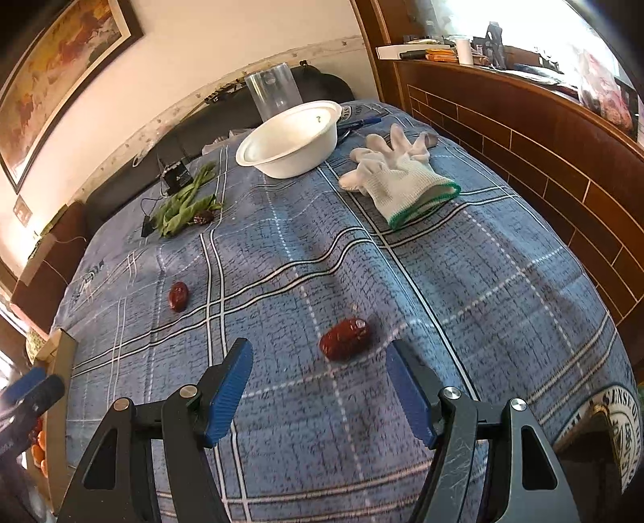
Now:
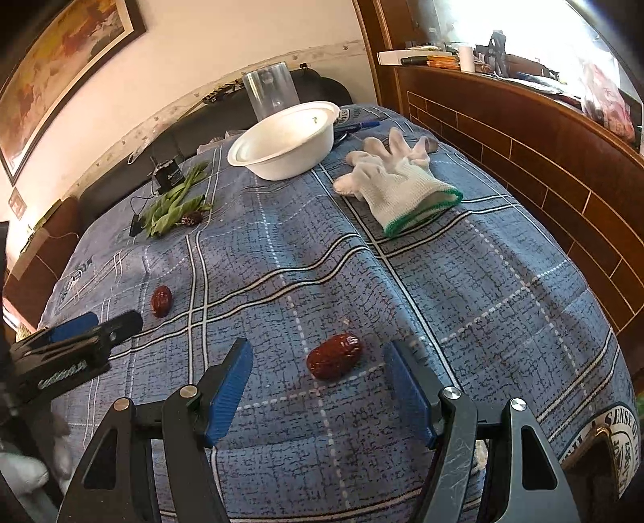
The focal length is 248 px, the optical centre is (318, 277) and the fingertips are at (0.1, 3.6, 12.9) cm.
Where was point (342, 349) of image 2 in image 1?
[352, 332]
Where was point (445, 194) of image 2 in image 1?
[444, 187]
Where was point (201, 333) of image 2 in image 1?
[219, 324]
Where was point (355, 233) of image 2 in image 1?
[359, 226]
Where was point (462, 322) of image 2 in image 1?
[461, 305]
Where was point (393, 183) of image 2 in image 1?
[395, 178]
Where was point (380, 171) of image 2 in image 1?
[382, 167]
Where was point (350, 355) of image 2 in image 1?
[359, 337]
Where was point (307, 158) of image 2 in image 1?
[313, 156]
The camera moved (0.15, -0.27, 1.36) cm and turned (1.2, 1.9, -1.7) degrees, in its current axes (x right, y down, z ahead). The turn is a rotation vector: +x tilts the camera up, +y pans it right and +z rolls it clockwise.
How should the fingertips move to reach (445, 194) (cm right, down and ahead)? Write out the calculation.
Match in image 1: (444, 187)
Lens distortion: too large to triangulate
Depth ≈ 16.1 cm
Right of the camera ≈ 9.6 cm
Down from the camera ≈ -6.3 cm
Offset = (right, down, depth) − fingertips = (9.6, -6.3, 16.1) − (0.1, 3.6, 12.9) = (9.5, -9.9, 3.2) cm
Between the fingers? no
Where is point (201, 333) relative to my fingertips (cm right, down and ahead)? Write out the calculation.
Match in image 1: (219, 324)
Lens distortion: too large to triangulate
Depth ≈ 16.6 cm
Right of the camera ≈ -8.7 cm
Down from the camera ≈ 4.1 cm
Offset = (right, down, depth) − fingertips = (-8.7, 4.1, 16.6) − (0.1, 3.6, 12.9) = (-8.8, 0.5, 3.7) cm
Between the fingers? no
